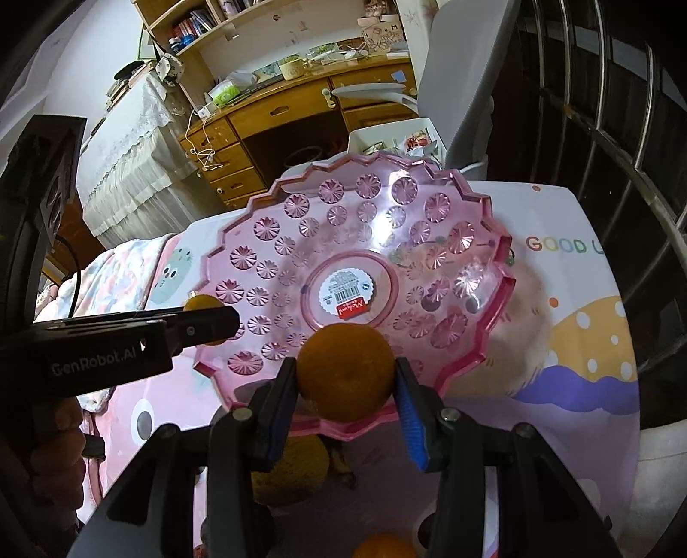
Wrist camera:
distance from camera to the spot at pixel <211, 287> ... 23 cm
distance from camera to the spot at pixel <124, 355> ... 6 cm
distance from camera to the spot at pixel <168, 225> ... 138 cm
distance from camera to the spot at pixel <419, 183> ... 23 cm
distance from camera to the spot at pixel <350, 442> ... 18 cm
